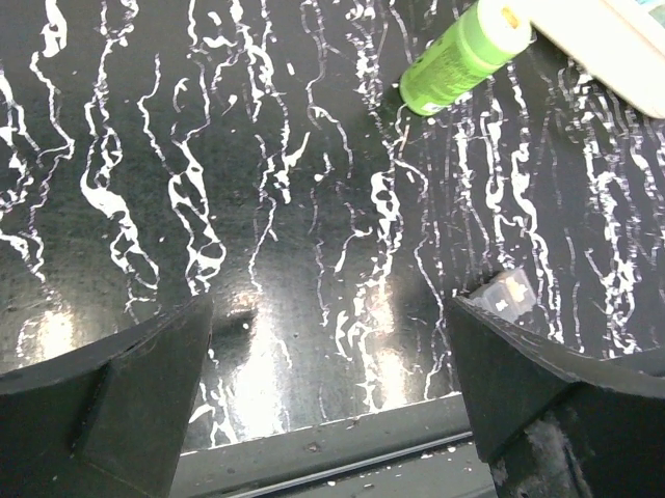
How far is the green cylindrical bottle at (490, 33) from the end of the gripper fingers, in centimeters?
24.6
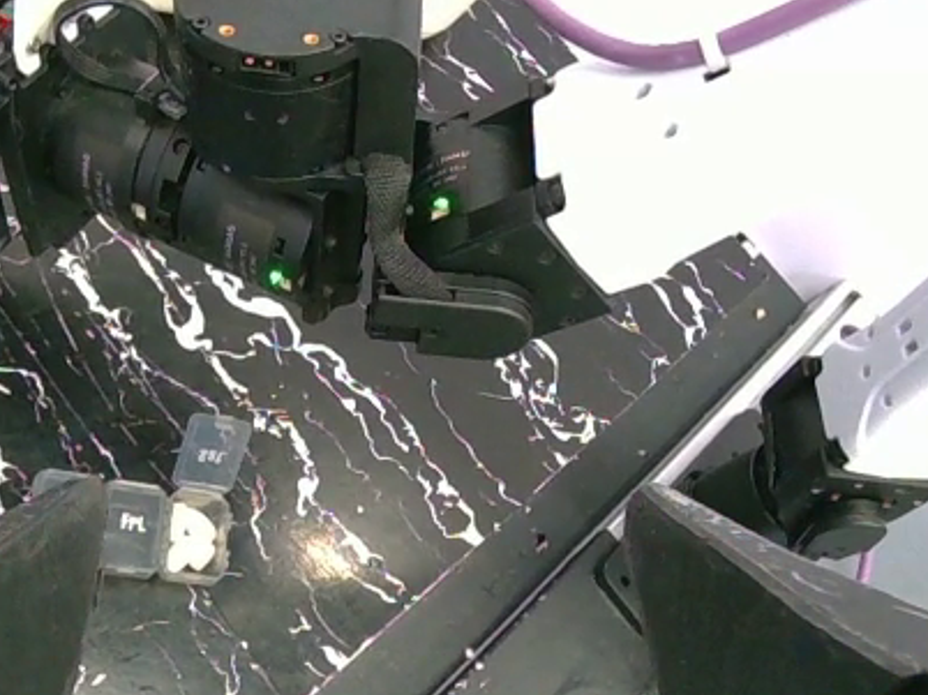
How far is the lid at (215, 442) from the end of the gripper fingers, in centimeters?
25.7
